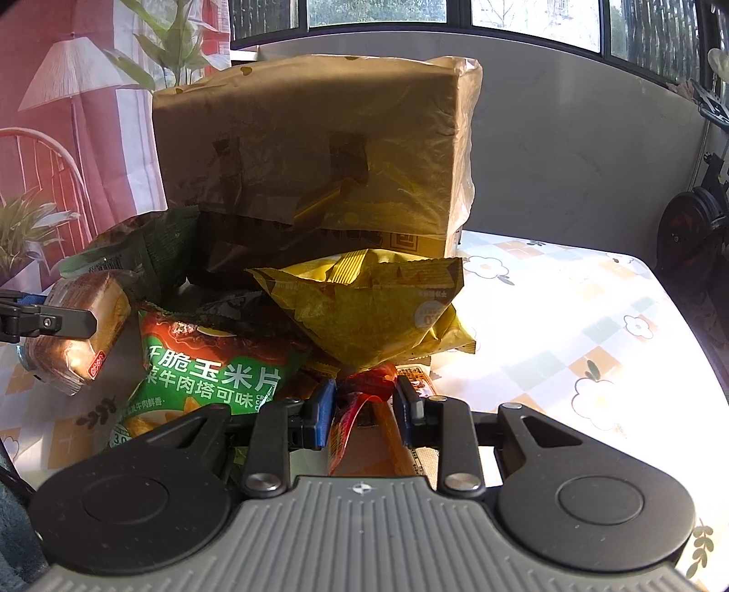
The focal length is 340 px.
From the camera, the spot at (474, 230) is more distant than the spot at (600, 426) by 1342 millimetres.
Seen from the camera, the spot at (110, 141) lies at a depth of 472 millimetres.
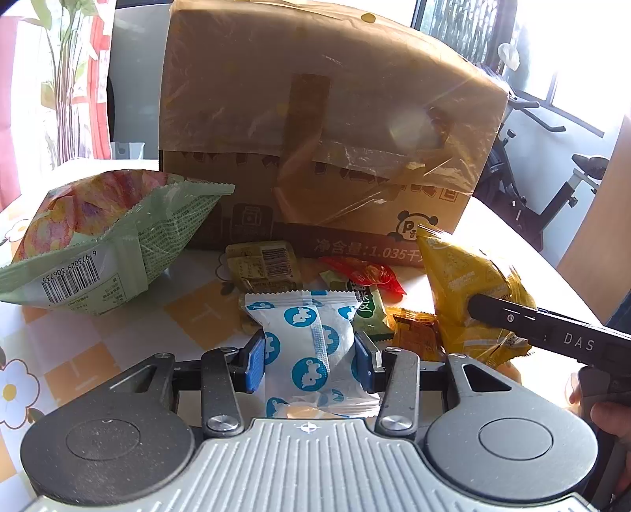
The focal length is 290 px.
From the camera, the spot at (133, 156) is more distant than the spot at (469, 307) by 708 millimetres.
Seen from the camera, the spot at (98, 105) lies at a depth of 514 millimetres.
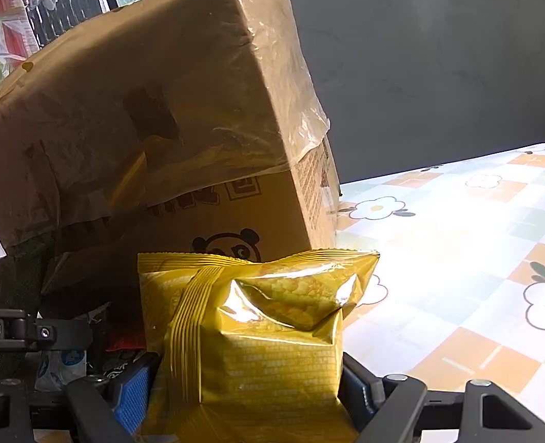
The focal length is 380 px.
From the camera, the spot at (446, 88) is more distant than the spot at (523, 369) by 1216 millimetres.
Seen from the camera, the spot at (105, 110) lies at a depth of 215 millimetres.
